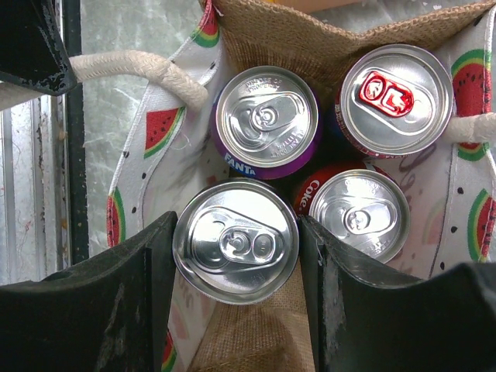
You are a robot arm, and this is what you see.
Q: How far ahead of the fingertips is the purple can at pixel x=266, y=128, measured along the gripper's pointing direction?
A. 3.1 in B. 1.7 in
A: B.
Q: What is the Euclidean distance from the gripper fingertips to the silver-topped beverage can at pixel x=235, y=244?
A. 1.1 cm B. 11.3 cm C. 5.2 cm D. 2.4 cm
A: D.
